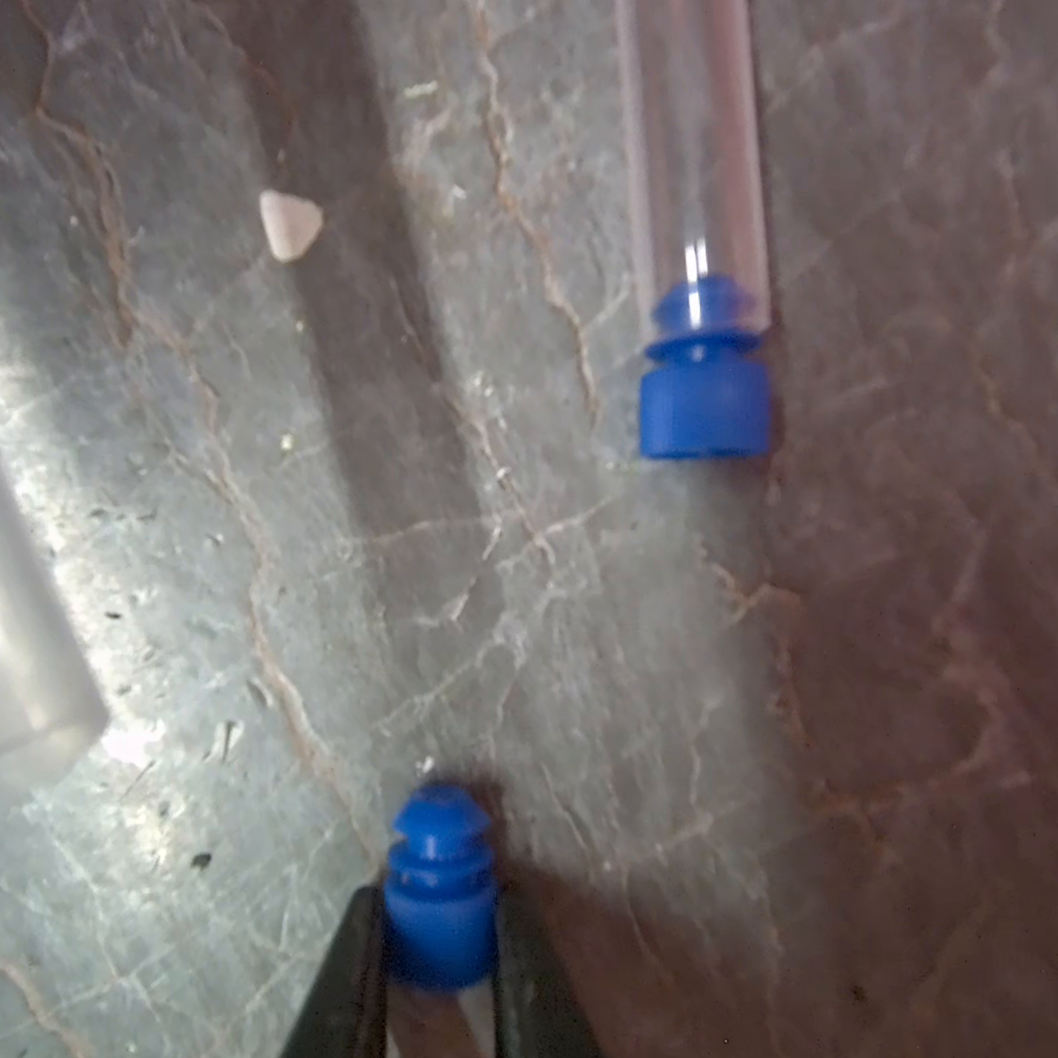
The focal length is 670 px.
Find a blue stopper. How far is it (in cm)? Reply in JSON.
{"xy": [438, 889], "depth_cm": 8.6}
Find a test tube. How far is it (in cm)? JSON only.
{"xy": [703, 383], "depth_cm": 8.1}
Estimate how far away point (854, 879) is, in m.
0.10
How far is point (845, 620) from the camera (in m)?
0.10
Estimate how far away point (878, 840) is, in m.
0.10
